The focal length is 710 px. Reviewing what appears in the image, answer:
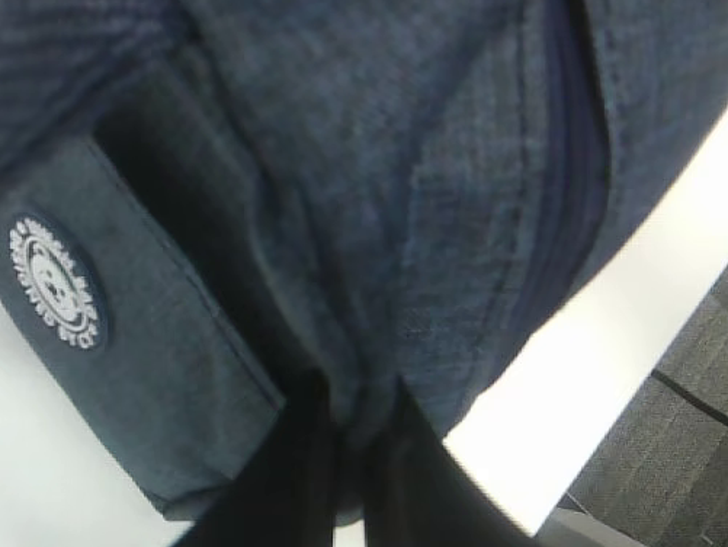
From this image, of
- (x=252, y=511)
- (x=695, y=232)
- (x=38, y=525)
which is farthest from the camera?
(x=695, y=232)

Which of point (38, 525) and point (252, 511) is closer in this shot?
point (252, 511)

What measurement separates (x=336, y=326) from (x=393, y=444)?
0.02 meters

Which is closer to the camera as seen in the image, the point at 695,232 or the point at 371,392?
the point at 371,392

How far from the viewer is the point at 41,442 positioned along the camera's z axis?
21.4cm

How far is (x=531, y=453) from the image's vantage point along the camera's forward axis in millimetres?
265

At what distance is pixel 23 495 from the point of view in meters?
0.21

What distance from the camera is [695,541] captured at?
1188 millimetres

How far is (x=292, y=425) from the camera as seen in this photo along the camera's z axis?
0.10 m

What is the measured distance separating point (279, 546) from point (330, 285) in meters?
0.04

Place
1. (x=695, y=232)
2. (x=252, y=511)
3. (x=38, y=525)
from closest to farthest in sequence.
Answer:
1. (x=252, y=511)
2. (x=38, y=525)
3. (x=695, y=232)

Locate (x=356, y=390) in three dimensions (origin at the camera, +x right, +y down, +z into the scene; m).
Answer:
(-0.001, 0.017, 0.106)

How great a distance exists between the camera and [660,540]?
3.832 ft

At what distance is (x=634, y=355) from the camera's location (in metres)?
0.29

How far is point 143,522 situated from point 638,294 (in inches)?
8.04

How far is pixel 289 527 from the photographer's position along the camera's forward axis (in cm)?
7.6

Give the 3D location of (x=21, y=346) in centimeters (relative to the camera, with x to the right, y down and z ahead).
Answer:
(-10.5, 2.2, 21.9)

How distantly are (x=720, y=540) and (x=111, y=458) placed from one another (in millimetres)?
1232

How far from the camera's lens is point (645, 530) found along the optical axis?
116.2 cm

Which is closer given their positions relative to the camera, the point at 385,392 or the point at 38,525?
the point at 385,392

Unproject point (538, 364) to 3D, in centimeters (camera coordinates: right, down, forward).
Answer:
(6.5, 3.4, 27.4)

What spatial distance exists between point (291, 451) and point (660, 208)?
0.860 ft

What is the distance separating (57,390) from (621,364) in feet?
0.67
